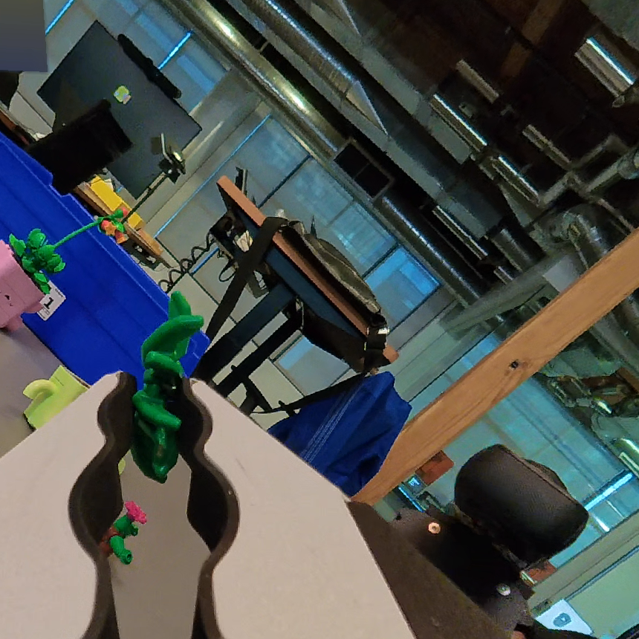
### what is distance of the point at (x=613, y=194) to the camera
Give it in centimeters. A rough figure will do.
439 cm from the camera.

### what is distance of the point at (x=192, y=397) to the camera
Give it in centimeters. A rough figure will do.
12 cm from the camera.

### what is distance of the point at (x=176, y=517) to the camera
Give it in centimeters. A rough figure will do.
45 cm from the camera.

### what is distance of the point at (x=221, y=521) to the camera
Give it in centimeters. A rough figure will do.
9 cm from the camera.

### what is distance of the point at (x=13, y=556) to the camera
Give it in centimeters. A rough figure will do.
7 cm from the camera.

